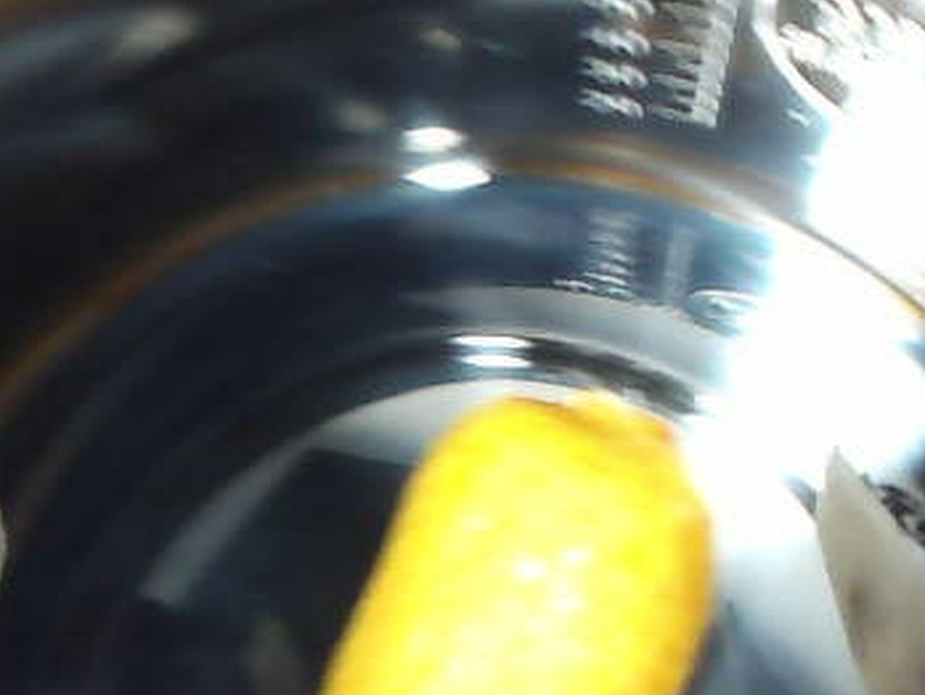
the corn at (515,637) lateral position vs fingertips	right: 0.008 m
viewer distance to the corn at (515,637)	0.094 m
